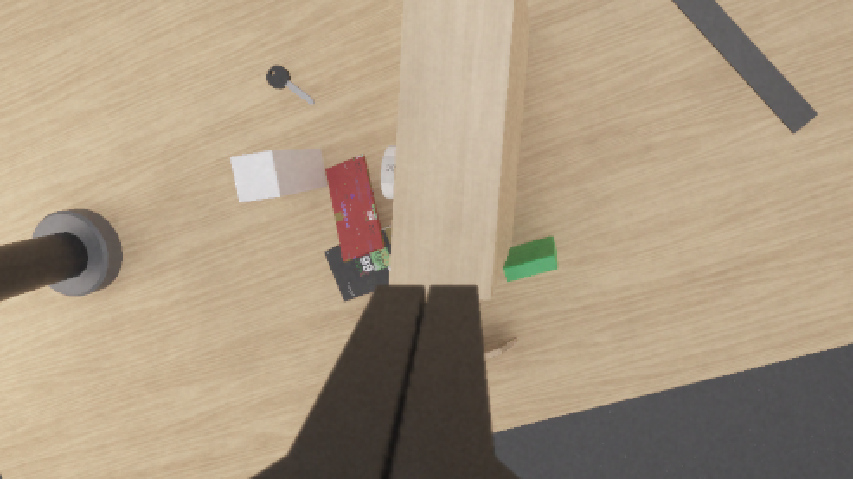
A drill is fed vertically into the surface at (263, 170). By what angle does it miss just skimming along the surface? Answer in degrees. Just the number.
89
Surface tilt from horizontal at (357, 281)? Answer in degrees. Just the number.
0
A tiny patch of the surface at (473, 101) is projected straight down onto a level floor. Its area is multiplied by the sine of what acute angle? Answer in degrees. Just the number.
90
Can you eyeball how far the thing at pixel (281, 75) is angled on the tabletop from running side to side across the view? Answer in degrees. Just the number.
35
